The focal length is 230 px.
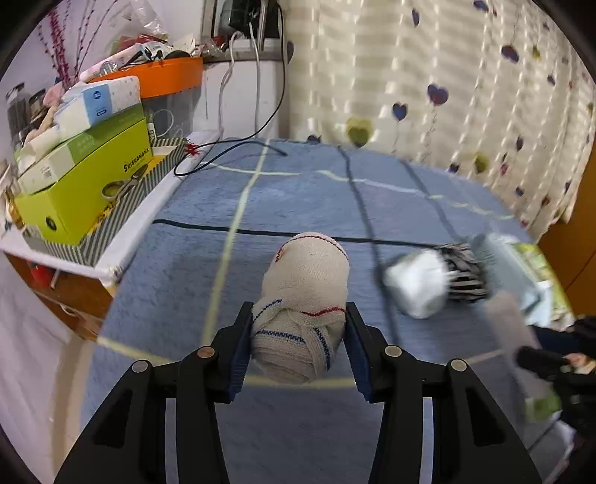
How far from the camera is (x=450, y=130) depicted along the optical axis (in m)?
0.486

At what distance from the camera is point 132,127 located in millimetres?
288

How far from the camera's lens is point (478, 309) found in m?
0.208

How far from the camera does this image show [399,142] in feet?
1.601

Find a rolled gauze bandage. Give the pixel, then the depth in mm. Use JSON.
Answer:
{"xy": [304, 305], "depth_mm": 95}

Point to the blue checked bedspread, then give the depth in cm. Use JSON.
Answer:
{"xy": [298, 194], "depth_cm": 32.1}

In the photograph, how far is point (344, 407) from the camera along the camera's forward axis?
0.139 meters

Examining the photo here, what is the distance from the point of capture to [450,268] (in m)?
0.222

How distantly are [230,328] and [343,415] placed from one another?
11.7 centimetres

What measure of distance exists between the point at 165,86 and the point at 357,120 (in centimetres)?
42.6

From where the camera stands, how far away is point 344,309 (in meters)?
0.106

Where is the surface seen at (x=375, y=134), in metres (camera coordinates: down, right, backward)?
(-0.274, 0.187, -0.472)

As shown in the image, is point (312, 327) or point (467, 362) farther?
point (467, 362)

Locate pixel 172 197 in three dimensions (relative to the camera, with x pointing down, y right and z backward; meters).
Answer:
(-0.075, -0.176, -0.285)

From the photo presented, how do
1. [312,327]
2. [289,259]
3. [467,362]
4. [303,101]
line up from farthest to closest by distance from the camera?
[303,101] → [467,362] → [289,259] → [312,327]

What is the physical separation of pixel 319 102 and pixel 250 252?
404 mm

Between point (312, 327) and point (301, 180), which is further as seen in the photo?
point (301, 180)

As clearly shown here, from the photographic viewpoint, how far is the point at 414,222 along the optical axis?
1.026 ft

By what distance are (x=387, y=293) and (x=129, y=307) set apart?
0.838 ft
